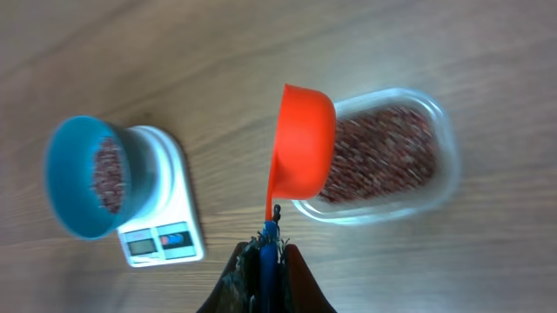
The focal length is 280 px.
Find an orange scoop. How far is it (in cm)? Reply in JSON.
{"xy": [305, 137], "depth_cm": 13.9}
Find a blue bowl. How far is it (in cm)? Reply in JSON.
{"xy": [88, 220], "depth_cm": 41.3}
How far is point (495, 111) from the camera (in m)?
0.285
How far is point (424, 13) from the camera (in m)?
0.307
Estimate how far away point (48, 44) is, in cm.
56.3
